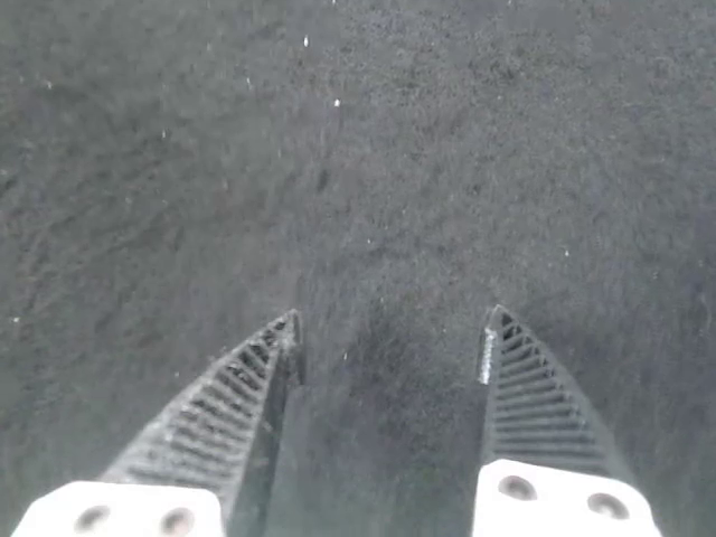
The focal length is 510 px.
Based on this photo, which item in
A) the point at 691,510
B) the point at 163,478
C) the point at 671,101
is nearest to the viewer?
the point at 163,478

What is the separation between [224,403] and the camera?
3.78 inches

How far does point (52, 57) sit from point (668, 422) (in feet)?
0.716

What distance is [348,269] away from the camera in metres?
0.153

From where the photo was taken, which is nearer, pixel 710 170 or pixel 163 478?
pixel 163 478

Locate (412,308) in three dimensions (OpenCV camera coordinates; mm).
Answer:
(18, 14, 151)

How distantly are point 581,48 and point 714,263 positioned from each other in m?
0.079

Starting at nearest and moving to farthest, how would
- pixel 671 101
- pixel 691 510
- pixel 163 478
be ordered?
1. pixel 163 478
2. pixel 691 510
3. pixel 671 101

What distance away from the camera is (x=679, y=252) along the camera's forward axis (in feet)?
0.503

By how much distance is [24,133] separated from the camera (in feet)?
0.524

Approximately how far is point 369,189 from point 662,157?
92mm

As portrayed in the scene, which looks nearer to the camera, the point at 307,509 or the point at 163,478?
the point at 163,478

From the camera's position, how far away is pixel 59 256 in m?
0.153

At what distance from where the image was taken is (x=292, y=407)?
0.146m

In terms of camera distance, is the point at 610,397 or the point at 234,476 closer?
the point at 234,476

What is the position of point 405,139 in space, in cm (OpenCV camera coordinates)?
(1.7, -3.8, 16.0)

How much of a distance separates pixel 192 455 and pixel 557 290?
113mm

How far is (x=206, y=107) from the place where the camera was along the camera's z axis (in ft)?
0.530

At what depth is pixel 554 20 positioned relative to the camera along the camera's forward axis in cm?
16.7

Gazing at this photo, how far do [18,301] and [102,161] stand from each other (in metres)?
0.048

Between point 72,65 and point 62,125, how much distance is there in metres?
0.021

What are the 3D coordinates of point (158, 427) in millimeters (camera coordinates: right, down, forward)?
(-34, 29, 89)

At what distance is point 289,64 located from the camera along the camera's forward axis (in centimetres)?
16.4
